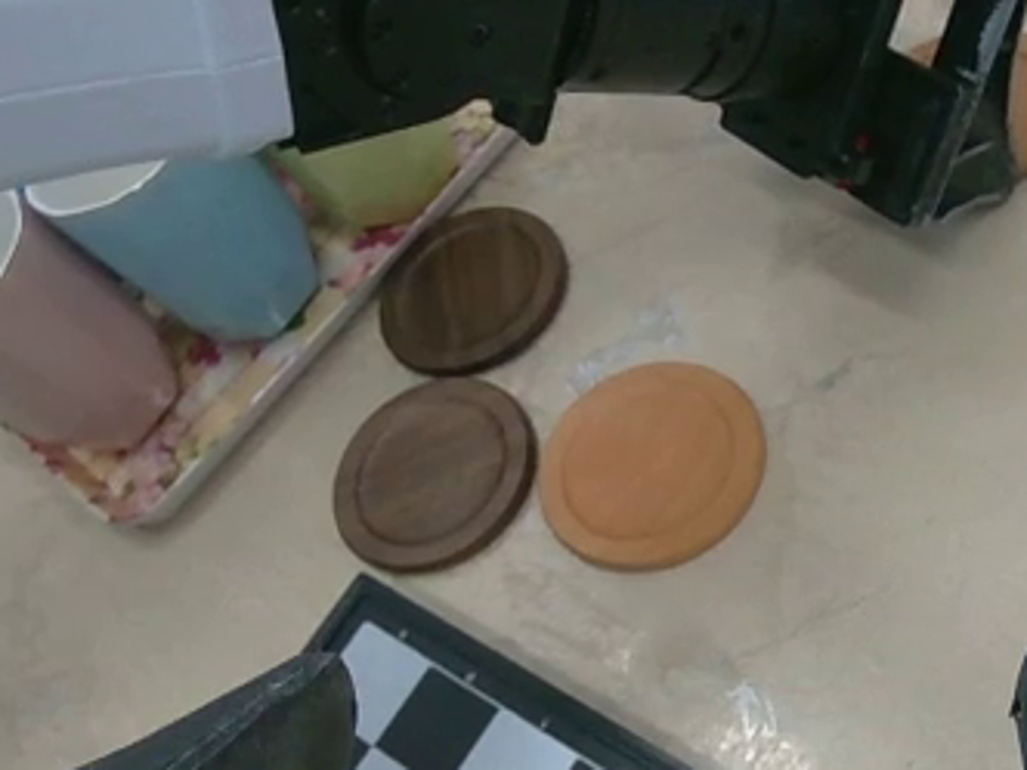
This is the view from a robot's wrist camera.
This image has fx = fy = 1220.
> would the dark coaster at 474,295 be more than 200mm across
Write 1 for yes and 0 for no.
0
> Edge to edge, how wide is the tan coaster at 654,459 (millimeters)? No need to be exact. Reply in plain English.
Measured across, the tan coaster at 654,459 comes to 89mm.
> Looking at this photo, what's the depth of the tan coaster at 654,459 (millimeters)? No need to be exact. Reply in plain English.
The tan coaster at 654,459 sits 469mm from the camera.
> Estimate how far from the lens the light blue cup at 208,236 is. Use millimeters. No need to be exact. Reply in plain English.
Relative to the camera, the light blue cup at 208,236 sits at a depth of 498mm.
